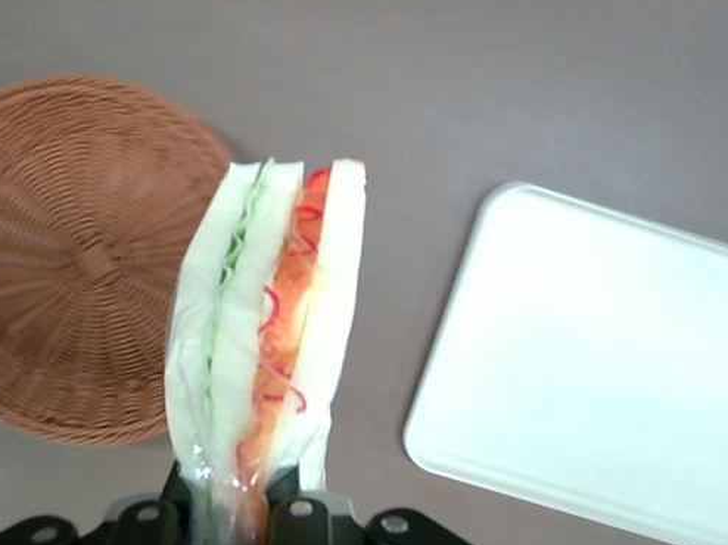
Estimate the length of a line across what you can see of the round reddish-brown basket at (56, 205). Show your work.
True size ~ 29.2 cm
Opposite edges: (9, 422), (92, 77)
Apparent size = sqrt((92 - 9)**2 + (422 - 77)**2) = 355 px
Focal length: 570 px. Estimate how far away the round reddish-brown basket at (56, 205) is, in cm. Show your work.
Depth = focal length * true size / apparent size = 570 * 29.2 / 355 = 46.9 cm
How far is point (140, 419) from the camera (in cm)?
48.3
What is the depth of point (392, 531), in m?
0.107
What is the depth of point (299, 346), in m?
0.140
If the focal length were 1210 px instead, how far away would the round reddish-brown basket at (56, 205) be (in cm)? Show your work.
Depth = focal length * true size / apparent size = 1210 * 29.2 / 355 = 99.5 cm
